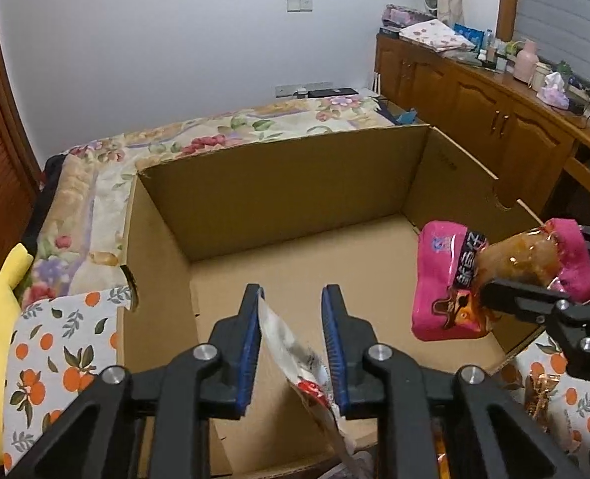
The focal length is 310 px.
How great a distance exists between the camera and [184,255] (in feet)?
1.013

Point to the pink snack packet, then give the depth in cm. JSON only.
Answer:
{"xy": [458, 282], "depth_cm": 15.7}

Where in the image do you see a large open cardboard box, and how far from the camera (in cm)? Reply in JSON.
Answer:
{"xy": [298, 233], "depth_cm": 34.2}

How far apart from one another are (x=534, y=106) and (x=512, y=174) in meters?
0.350

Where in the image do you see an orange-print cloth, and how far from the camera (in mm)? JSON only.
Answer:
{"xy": [59, 362], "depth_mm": 225}

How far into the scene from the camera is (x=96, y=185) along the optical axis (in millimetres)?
828

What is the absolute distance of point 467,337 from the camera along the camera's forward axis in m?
0.150

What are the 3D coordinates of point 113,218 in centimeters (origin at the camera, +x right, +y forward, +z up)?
(-50.8, 75.2, 5.1)

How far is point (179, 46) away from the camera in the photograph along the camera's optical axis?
145.8 cm

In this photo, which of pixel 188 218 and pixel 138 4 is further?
pixel 138 4

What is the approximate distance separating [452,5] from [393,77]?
0.687 meters

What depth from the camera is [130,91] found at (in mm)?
1536

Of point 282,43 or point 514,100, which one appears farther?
point 282,43

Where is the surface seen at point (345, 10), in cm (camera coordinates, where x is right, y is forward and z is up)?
(34.2, 158.8, 150.4)

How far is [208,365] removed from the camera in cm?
7.6

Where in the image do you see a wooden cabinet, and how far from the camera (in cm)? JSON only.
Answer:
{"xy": [497, 118], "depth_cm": 112.2}

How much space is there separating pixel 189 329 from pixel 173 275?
0.163 ft

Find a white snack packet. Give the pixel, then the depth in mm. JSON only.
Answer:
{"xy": [303, 377], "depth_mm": 105}

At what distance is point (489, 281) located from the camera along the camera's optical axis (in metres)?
0.137

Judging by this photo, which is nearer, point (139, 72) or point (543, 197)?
point (543, 197)

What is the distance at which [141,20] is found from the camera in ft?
4.092

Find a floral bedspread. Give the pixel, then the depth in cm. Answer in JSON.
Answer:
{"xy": [208, 138], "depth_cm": 106.3}

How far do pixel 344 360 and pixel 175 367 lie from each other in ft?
0.153
